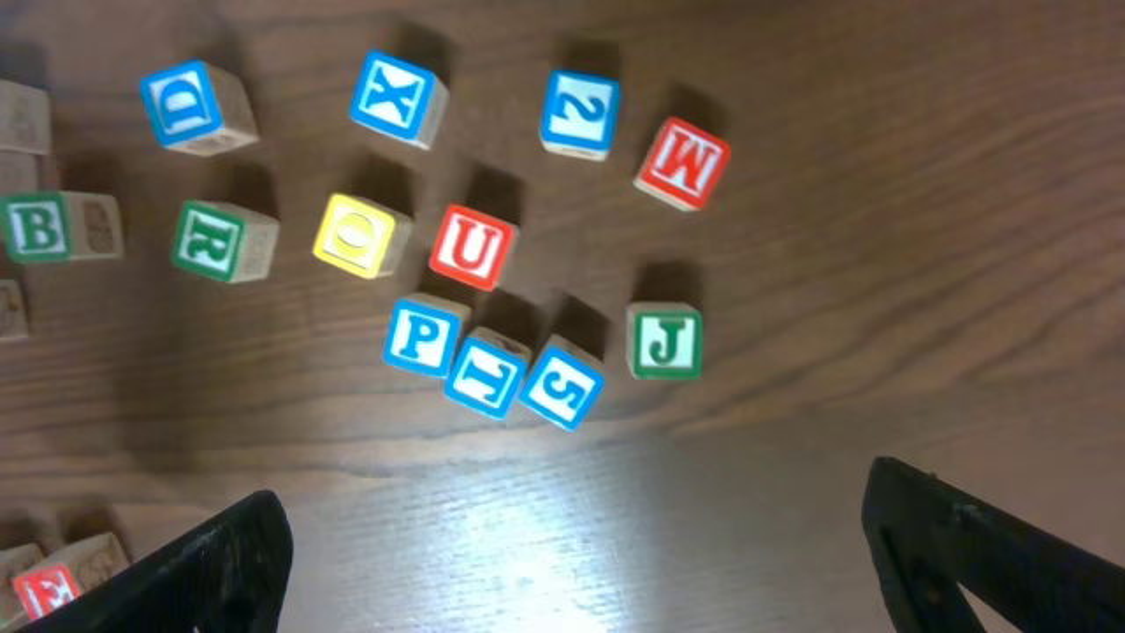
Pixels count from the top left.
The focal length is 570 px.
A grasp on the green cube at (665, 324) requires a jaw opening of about 3 centimetres.
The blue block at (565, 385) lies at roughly 26 centimetres from the camera.
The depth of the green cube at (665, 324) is 25 centimetres.
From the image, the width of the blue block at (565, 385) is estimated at 3 centimetres.
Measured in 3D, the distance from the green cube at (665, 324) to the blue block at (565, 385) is 5 centimetres.
